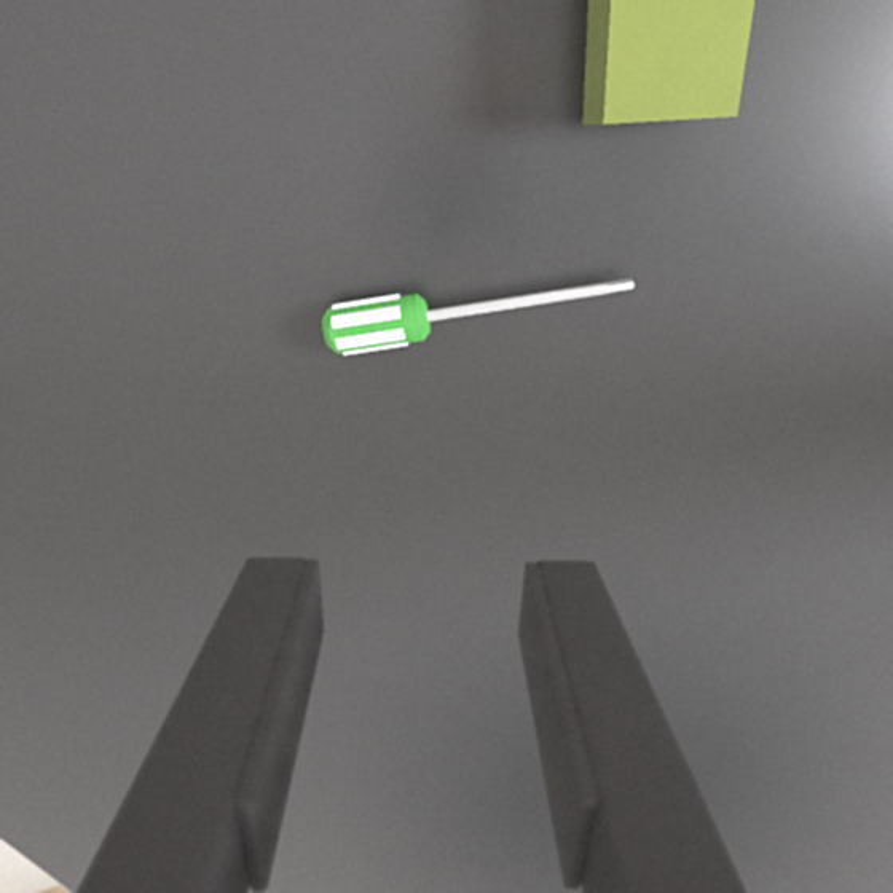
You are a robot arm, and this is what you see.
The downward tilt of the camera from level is 62°.
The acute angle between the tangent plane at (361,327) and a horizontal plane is 7°.
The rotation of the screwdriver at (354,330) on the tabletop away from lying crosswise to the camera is 9°.
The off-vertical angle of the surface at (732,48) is 90°.
